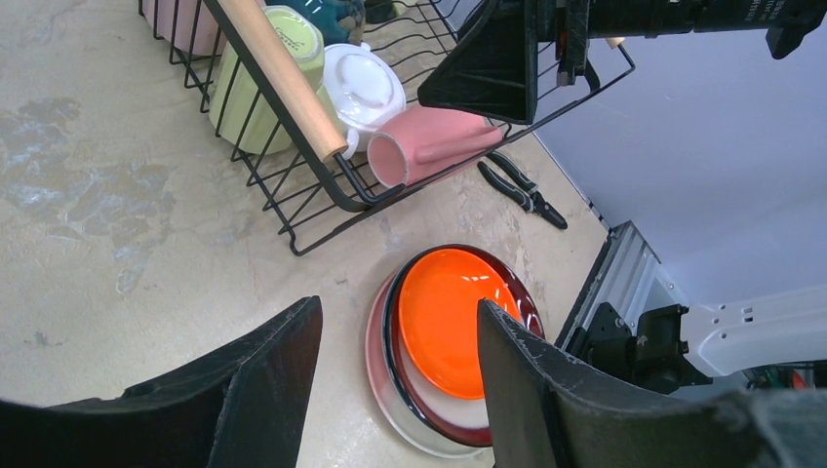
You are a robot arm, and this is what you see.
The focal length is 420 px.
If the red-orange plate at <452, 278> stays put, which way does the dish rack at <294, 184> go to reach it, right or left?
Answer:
right
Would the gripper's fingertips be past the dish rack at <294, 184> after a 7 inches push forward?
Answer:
no
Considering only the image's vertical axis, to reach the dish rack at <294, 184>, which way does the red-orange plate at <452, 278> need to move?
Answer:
up
